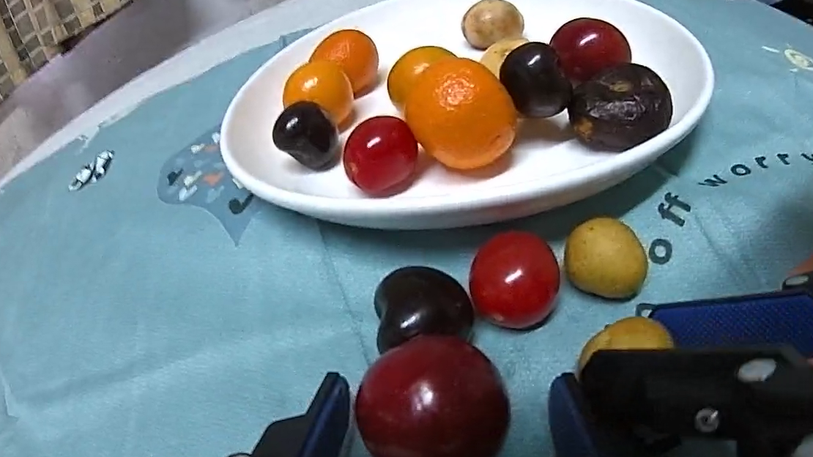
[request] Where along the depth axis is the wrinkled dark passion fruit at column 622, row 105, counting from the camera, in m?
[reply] It's roughly 0.160 metres from the lens.
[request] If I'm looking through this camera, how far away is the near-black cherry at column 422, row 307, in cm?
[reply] Depth: 12.8 centimetres.
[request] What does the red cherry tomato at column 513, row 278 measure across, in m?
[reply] I'd estimate 0.028 metres.
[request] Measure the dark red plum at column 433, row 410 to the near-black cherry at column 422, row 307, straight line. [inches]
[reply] That's roughly 1.5 inches.
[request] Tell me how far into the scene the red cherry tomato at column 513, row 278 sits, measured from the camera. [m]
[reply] I'd estimate 0.130 metres.
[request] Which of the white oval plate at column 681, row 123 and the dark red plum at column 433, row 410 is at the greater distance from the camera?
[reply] The white oval plate is farther.
